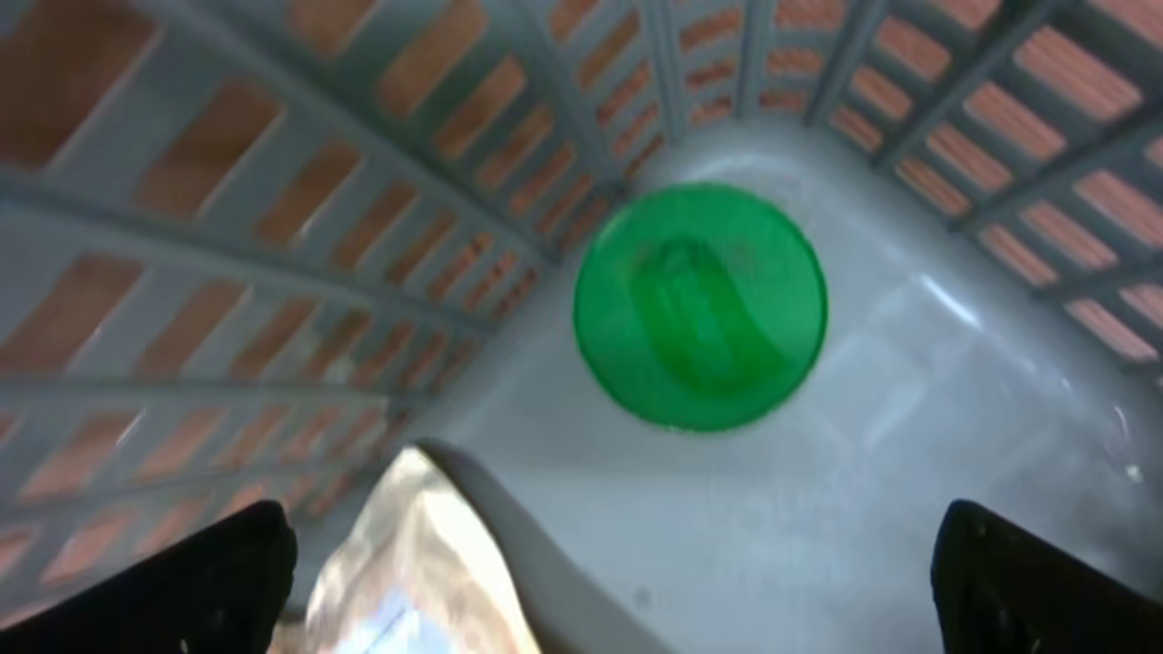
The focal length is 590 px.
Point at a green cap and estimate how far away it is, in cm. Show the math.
Location: (700, 297)
Edges: (575, 307), (825, 307)
Span in pixels = 825 − 575 = 250 px
True span ≈ 6.4 cm
Depth = focal length × true span / span in pixels = 590 × 6.4 / 250 = 15.1 cm
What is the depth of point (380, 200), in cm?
13.1
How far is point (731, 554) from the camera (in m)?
0.23
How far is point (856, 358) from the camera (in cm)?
22.3
